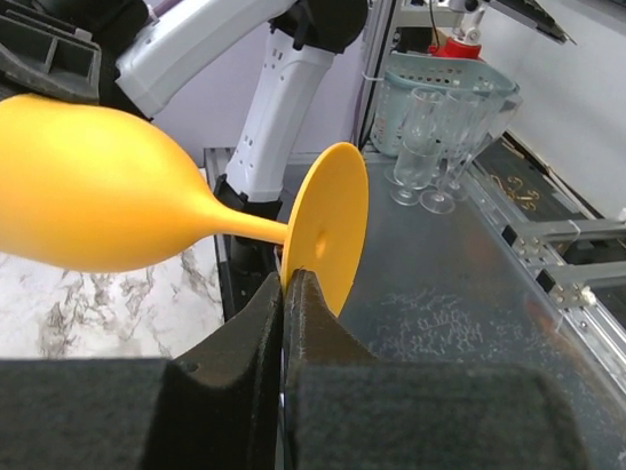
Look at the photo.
distance the point at (425, 120) and the point at (192, 336)
I need it in metres. Number only. -> 0.530
From this vantage point, how far off is the point at (546, 73), in metres? Number only. -> 2.676
distance camera the point at (525, 86)
I need it in metres. Number only. -> 2.848
